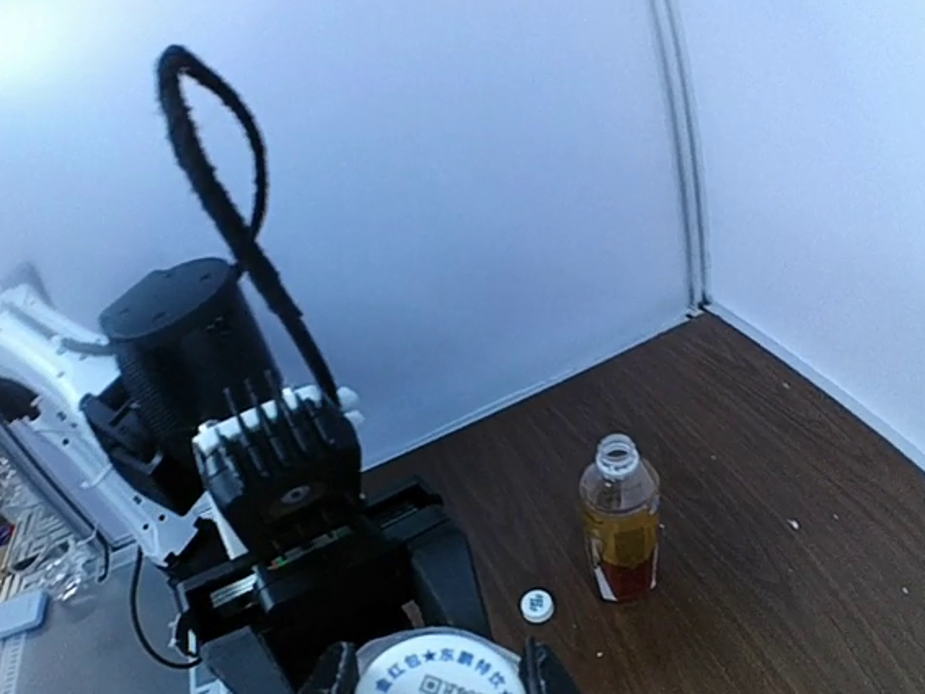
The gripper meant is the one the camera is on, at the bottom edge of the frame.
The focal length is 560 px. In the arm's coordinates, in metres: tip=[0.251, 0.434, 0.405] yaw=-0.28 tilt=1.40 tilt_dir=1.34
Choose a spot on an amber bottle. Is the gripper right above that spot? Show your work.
Amber bottle: pixel (620, 536)
Going straight down, the gripper lands at: (437, 673)
Offset right in the picture ≈ 0.077 m
Offset up in the picture ≈ 0.219 m
Picture right, in the arm's axes = (cos(yaw), sin(yaw)) = (cos(-0.28), sin(-0.28)) = (0.961, -0.276)
Picture up, in the arm's axes = (-sin(yaw), cos(yaw)) = (0.276, 0.961)
Move = offset right × picture right + offset up × picture up = 0.077 × (0.961, -0.276) + 0.219 × (0.276, 0.961) = (0.134, 0.189) m
New position = tip + move = (0.251, 0.434) + (0.134, 0.189) = (0.385, 0.623) m
Length of the move = √(0.134² + 0.189²) = 0.232 m
Lined up (within 0.02 m)? 0.232 ≥ 0.02, so no
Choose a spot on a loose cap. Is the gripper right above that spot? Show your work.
Loose cap: pixel (535, 603)
Going straight down, the gripper lands at: (437, 673)
Offset right in the picture ≈ -0.005 m, after correcting for the viewing angle (in raw pixels, the point is right of the landing spot)
Offset up in the picture ≈ 0.240 m
Picture right, in the arm's axes = (cos(yaw), sin(yaw)) = (cos(-0.28), sin(-0.28)) = (0.961, -0.276)
Picture up, in the arm's axes = (-sin(yaw), cos(yaw)) = (0.276, 0.961)
Move = offset right × picture right + offset up × picture up = -0.005 × (0.961, -0.276) + 0.240 × (0.276, 0.961) = (0.061, 0.232) m
New position = tip + move = (0.251, 0.434) + (0.061, 0.232) = (0.312, 0.666) m
Length of the move = √(0.061² + 0.232²) = 0.240 m
Lined up (within 0.02 m)? 0.240 ≥ 0.02, so no
